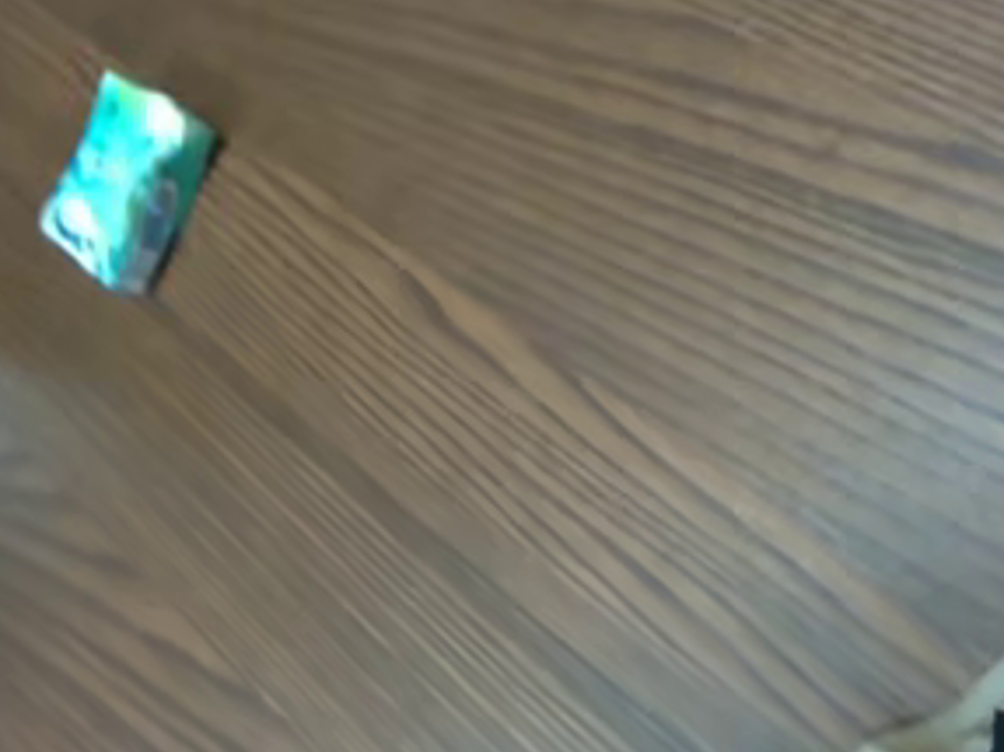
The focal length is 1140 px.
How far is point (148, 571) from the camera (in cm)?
44.1
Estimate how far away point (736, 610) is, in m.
0.334
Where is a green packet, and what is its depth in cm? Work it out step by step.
Position in the image: (127, 194)
Edge pixels: (90, 271), (167, 99)
Size in pixels = √((167 - 90)² + (271 - 99)²) = 188 px
Physical size ≈ 7.3 cm
Distance from the camera = focal length · physical size / size in pixels = 1140 · 7.3 / 188 = 44.3 cm
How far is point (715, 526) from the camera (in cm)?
34.1
